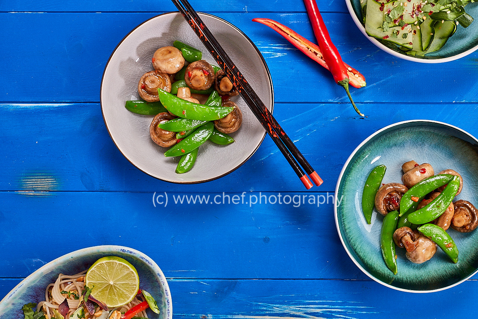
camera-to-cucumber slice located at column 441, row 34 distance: 0.339 meters
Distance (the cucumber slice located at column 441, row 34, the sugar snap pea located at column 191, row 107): 0.249 meters
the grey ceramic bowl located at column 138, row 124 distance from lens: 0.355 meters
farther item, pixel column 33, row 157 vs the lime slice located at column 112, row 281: pixel column 33, row 157
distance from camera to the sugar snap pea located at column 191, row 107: 0.323 meters
